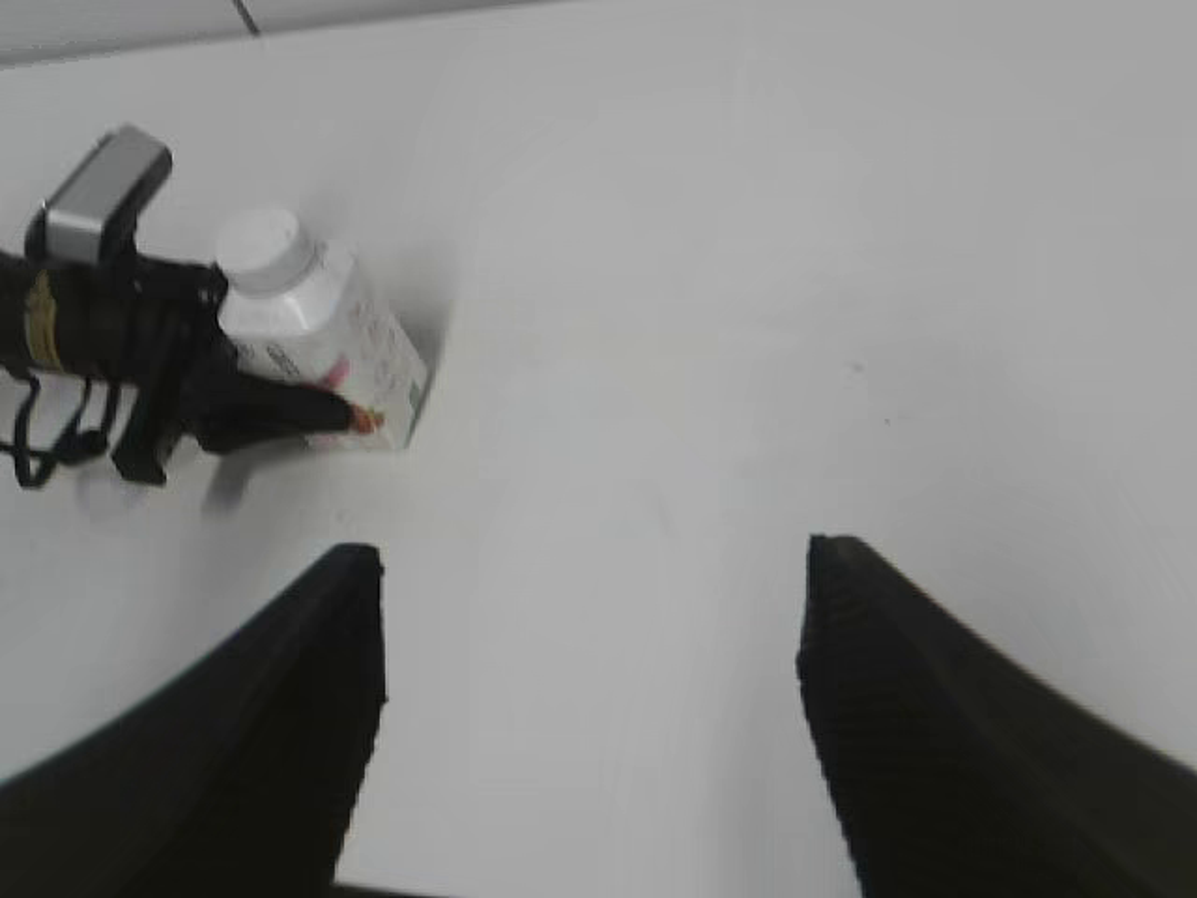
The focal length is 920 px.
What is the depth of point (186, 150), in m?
0.67
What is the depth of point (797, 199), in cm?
50.0
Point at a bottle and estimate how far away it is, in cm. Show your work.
Pixel: (331, 335)
Endpoints: (216, 258), (425, 390)
Span in the image = sqrt((425 - 216)^2 + (390 - 258)^2) = 247 px
Actual span ≈ 11.9 cm
Depth = focal length * actual span / span in the image = 920 * 11.9 / 247 = 44.3 cm
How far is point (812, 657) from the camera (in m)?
0.12
